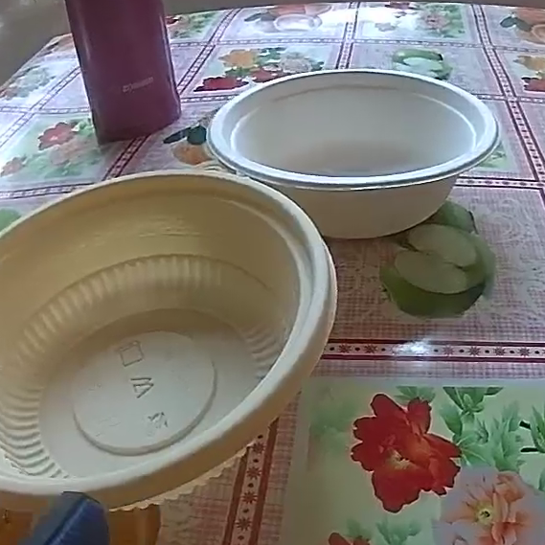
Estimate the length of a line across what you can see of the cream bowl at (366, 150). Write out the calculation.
Actual span ≈ 11.3 cm
Edge pixels: (213, 154), (488, 154)
Span in the image = 488 - 213 = 275 px
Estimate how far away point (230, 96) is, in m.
0.398
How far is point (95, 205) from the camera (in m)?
0.215
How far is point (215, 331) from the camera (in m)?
0.222
